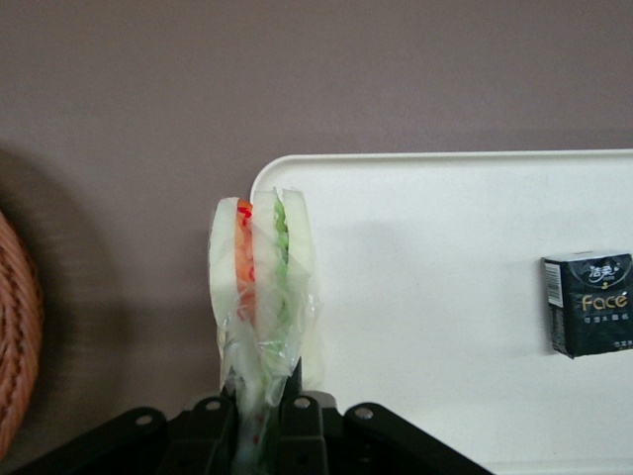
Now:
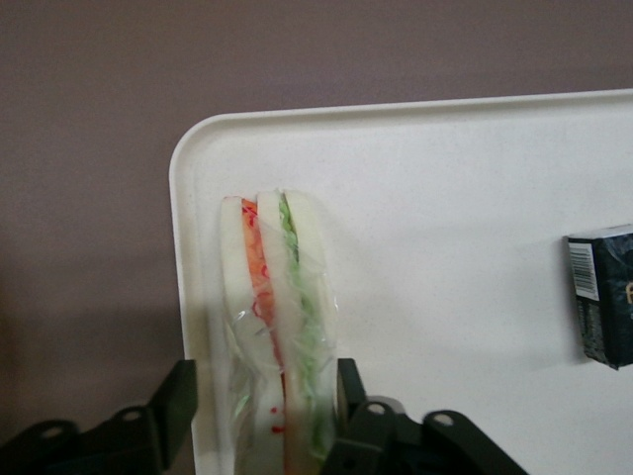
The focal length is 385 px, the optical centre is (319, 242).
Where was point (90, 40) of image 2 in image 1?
[193, 93]
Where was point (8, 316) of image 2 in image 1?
[123, 295]
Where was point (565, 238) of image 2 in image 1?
[542, 259]
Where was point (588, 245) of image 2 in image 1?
[558, 266]
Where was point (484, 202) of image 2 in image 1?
[482, 228]
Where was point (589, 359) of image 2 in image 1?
[555, 351]
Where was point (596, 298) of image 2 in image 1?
[561, 305]
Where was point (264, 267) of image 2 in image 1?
moved
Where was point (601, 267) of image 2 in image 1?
[566, 283]
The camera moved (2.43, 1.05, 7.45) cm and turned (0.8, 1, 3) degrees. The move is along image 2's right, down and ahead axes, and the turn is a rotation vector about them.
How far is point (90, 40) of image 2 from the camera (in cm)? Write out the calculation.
In image 1: (193, 93)
Lens distortion: small
Corrected for the turn = (193, 93) rotated by (-0.8, -1, -3) degrees = (179, 105)
Parallax in x = 179 - 90 = 89 px
Pixels from centre = 179 - 319 = -140 px
Depth = (focal length * move right - pixels from centre * move ahead) / parallax = (385 * 2.43 - (-140) * 7.45) / 89 = (935.55 - (-1043)) / 89 = 1978.55 / 89 = 22.2 cm
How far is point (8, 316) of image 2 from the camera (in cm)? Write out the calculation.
In image 1: (123, 295)
Lens distortion: small
Corrected for the turn = (123, 295) rotated by (-0.8, -1, -3) degrees = (117, 311)
Parallax in x = 117 - 8 = 109 px
Pixels from centre = 117 - 319 = -202 px
Depth = (focal length * move right - pixels from centre * move ahead) / parallax = (385 * 2.43 - (-202) * 7.45) / 109 = (935.55 - (-1504.9)) / 109 = 2440.45 / 109 = 22.4 cm
